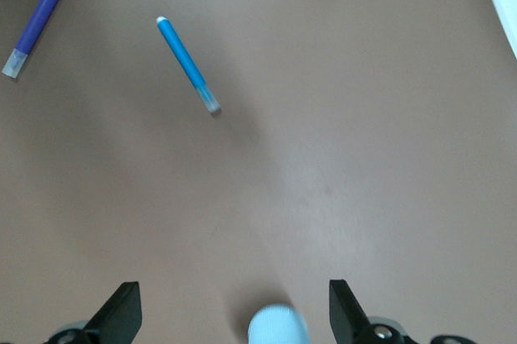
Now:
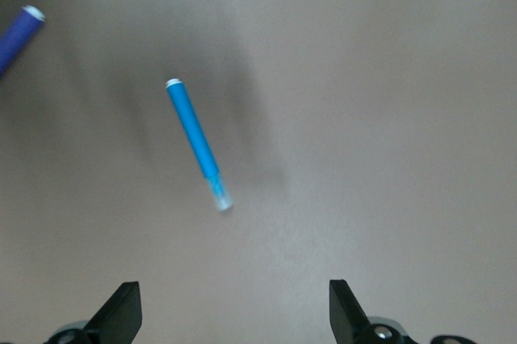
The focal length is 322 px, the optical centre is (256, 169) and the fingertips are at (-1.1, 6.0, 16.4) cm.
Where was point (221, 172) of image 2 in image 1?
[207, 84]
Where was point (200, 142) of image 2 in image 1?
[187, 61]
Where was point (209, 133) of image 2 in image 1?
[193, 55]
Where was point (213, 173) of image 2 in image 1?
[200, 83]
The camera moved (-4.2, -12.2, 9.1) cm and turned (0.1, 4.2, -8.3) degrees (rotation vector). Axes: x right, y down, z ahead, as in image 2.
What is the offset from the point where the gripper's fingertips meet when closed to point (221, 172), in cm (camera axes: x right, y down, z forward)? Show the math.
Match in image 1: (207, 84)
Lens distortion: small
Without the rotation = (207, 84) rotated by (-0.1, -4.2, 8.3) degrees = (196, 76)
Shift in y = 76 - 172 = -96 px
Pixels from centre = 76 - 169 = -93 px
Depth = (focal length * move down - pixels from centre * move ahead) / shift = (322 * (-12.2) - (-93) * 9.1) / (-96) = (-3928.4 - (-846.3)) / (-96) = -3082.1 / (-96) = 32.1 cm
Right of the camera = (x - centre x) * depth / focal length = (221 - 256) * 32.1 / 322 = -3.5 cm
Down from the camera = (y - centre y) * depth / focal length = (172 - 169) * 32.1 / 322 = 0.3 cm
From the fingertips = (right, down, depth) - fingertips = (-3.5, 0.3, 32.1) - (-1.1, 6.0, 16.4) = (-2.4, -5.7, 15.7) cm
Between the fingers? no
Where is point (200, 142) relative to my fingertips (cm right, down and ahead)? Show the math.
Match in image 1: (187, 61)
Lens distortion: small
Without the rotation = (187, 61) rotated by (-0.1, -4.2, 8.3) degrees = (179, 49)
Shift in y = 49 - 142 = -93 px
Pixels from centre = 49 - 169 = -120 px
Depth = (focal length * move down - pixels from centre * move ahead) / shift = (322 * (-12.2) - (-120) * 9.1) / (-93) = (-3928.4 - (-1092)) / (-93) = -2836.4 / (-93) = 30.5 cm
Right of the camera = (x - centre x) * depth / focal length = (200 - 256) * 30.5 / 322 = -5.3 cm
Down from the camera = (y - centre y) * depth / focal length = (142 - 169) * 30.5 / 322 = -2.6 cm
From the fingertips = (right, down, depth) - fingertips = (-5.3, -2.6, 30.5) - (-1.1, 6.0, 16.4) = (-4.2, -8.6, 14.1) cm
Between the fingers? no
